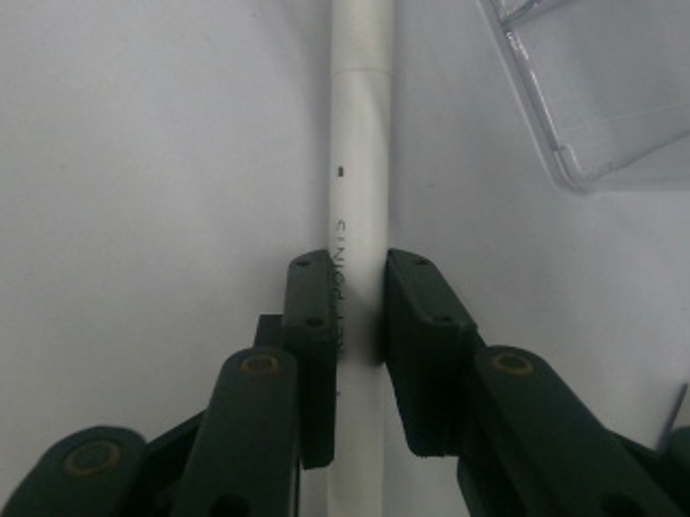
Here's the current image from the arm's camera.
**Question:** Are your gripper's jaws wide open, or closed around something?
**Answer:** They are closed around a slim white stick-like object.

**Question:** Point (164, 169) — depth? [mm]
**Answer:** Maybe 102 mm.

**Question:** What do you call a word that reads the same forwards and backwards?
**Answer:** A palindrome

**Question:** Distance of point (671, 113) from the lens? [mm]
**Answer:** Roughly 115 mm.

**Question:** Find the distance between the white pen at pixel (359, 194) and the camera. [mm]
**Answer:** I'd estimate 83 mm.

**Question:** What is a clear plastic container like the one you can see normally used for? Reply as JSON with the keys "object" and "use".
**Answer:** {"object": "clear plastic container", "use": "holding or storing small items"}

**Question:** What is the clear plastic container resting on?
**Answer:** The clear plastic container is resting on a plain whitish surface.

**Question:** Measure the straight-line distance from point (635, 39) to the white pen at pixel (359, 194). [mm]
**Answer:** I'd say 80 mm.

